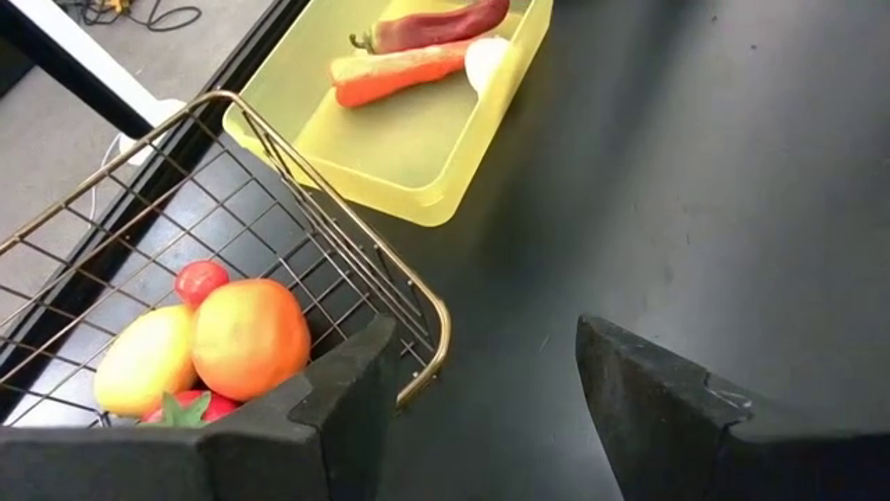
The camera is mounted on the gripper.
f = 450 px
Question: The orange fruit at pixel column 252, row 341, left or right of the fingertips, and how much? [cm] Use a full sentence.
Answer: With respect to the gripper tips, the lateral displacement of the orange fruit at pixel column 252, row 341 is 12.5 cm to the left.

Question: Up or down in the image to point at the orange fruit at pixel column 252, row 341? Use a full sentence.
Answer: Seen from the hand camera, aiming at the orange fruit at pixel column 252, row 341 calls for a shift down.

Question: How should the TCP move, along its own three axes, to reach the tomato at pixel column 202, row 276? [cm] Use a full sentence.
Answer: The hand-frame displacement from the fingertips to the tomato at pixel column 202, row 276 is 17.7 cm to the left, 6.1 cm down and 18.1 cm forward.

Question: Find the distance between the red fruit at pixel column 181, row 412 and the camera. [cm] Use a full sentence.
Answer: The camera depth at the red fruit at pixel column 181, row 412 is 25.2 cm.

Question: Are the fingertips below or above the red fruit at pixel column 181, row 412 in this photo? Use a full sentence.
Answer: The fingertips appear above the red fruit at pixel column 181, row 412 in the photo.

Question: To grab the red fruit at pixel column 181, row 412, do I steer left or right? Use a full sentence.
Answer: Relative to my fingers, the red fruit at pixel column 181, row 412 is on my left.

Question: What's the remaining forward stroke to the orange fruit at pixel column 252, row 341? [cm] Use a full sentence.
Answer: The remaining forward travel before the fingers are even with the orange fruit at pixel column 252, row 341 is 13.2 cm.

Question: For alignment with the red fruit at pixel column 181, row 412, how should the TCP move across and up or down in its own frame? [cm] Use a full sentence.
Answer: Aligning the claw with the red fruit at pixel column 181, row 412 in the tool frame takes 16.2 cm to the left and 11.4 cm down.

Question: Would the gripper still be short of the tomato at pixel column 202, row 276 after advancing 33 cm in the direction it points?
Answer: no

